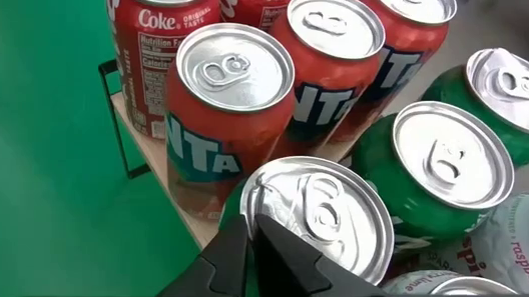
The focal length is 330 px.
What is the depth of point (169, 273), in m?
0.36
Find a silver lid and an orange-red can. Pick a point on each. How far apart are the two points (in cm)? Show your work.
Silver lid: pixel (303, 189), depth: about 11.1 cm
Orange-red can: pixel (229, 81), depth: about 14.0 cm
Gap across the image: about 5.2 cm
Depth gap = 14.0 - 11.1 = 2.9 cm
Straight-line distance = sqrt(gap across the image^2 + depth gap^2) = sqrt(5.2^2 + 2.9^2) = 6.0 cm
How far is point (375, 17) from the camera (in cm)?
17.4
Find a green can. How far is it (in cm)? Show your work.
Location: (432, 159)
Edge pixels: (404, 110), (466, 231)
Apparent span = sqrt((466 - 404)^2 + (231 - 110)^2) = 136 px
Real span: about 5.8 cm
Distance = focal length * real span / apparent span = 330 * 5.8 / 136 = 14.1 cm
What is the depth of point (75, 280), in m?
0.34
